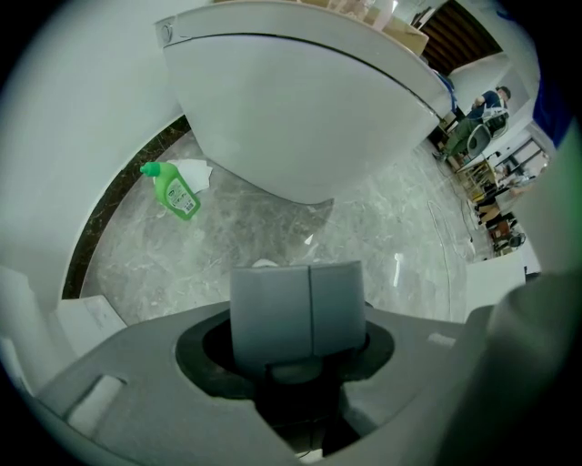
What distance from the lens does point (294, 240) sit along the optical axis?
0.46m

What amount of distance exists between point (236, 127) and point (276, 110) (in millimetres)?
129

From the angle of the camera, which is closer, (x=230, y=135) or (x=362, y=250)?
(x=230, y=135)

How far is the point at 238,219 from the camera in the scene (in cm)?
44.3

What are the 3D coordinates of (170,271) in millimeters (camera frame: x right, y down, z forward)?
(-368, 130, 347)

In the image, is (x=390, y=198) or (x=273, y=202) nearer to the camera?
(x=273, y=202)

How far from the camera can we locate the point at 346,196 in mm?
565

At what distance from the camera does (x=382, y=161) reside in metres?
0.24

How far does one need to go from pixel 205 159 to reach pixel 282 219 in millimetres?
412

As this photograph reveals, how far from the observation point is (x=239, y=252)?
1.349 feet

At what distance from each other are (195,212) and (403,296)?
0.90 meters

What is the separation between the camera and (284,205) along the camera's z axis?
491 mm

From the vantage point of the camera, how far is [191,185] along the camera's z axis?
17.05 inches

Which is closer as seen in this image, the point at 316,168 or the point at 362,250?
the point at 316,168

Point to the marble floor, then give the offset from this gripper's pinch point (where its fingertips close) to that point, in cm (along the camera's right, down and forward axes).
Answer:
(391, 227), offset (49.5, -7.0, 46.0)

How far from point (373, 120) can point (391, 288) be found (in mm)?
599

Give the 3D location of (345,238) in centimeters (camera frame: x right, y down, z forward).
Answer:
(21.9, 3.2, 49.6)

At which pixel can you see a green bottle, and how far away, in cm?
(175, 194), 30.0 cm

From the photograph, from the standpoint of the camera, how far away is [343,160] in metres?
0.26
